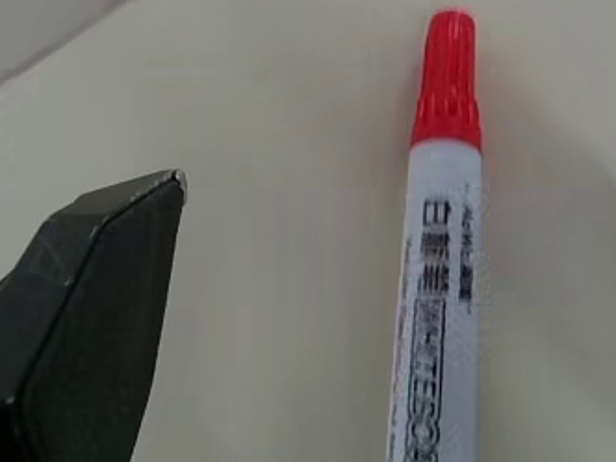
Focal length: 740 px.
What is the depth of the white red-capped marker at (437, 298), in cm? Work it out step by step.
Physical size ≈ 1.3 cm
Endpoints: (399, 296), (477, 302)
Size in pixels = √((477 - 399)² + (302 - 296)²) = 78 px
Depth = focal length · physical size / size in pixels = 740 · 1.3 / 78 = 12.3 cm
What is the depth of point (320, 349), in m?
0.13
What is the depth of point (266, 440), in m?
0.12
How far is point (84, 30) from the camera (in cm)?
17.0
